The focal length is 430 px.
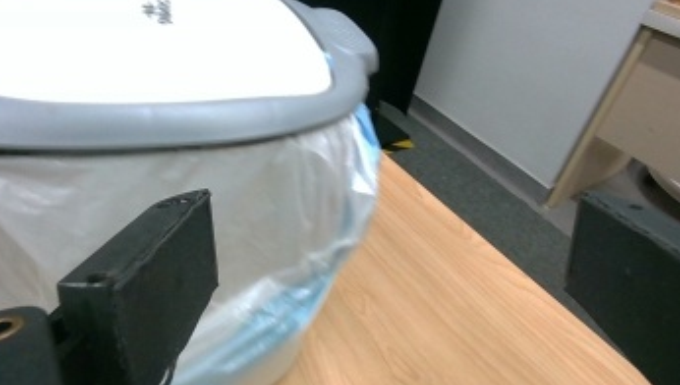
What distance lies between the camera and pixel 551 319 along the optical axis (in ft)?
1.387

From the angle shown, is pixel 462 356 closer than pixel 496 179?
Yes

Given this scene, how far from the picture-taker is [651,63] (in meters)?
1.170

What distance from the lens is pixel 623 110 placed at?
1.272 m

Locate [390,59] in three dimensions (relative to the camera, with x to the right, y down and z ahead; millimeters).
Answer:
(190, -503, 1601)

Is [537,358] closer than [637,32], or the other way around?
[537,358]

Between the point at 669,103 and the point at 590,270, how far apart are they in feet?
4.663

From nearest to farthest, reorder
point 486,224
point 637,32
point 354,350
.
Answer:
point 354,350, point 637,32, point 486,224

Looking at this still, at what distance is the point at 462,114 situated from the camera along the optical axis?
5.809 feet

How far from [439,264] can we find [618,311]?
1.287ft

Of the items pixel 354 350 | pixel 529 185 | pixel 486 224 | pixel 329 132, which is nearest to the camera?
pixel 329 132

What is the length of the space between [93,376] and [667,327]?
89 millimetres

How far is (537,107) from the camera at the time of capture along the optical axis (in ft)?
4.881

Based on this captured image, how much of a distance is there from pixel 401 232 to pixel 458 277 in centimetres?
8.2

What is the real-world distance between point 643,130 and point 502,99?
0.490 m

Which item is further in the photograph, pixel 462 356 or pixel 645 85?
pixel 645 85

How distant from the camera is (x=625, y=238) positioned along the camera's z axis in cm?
7.5

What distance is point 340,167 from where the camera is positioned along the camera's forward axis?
0.592 feet

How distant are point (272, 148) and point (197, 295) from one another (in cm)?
8.6

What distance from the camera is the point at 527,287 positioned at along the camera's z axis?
452mm

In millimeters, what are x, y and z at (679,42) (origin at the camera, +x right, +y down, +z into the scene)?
(915, -406, 1102)

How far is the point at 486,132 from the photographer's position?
1701mm

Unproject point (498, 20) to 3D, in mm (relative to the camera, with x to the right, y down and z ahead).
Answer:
(568, -618, 1494)
